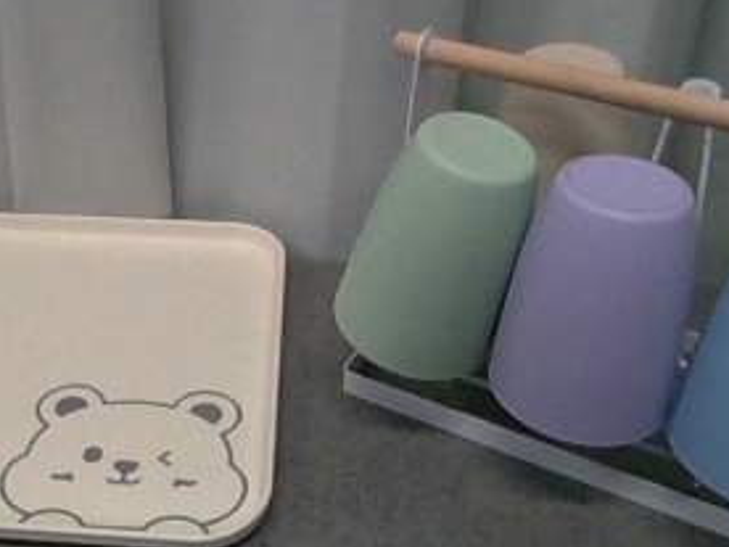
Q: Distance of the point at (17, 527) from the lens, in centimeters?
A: approx. 45.1 centimeters
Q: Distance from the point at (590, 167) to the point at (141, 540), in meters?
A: approx. 0.248 meters
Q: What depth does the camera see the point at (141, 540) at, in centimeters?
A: approx. 45.5 centimeters
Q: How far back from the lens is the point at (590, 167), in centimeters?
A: approx. 44.6 centimeters
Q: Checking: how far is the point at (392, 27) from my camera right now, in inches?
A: approx. 23.6 inches
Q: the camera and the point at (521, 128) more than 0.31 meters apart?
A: yes
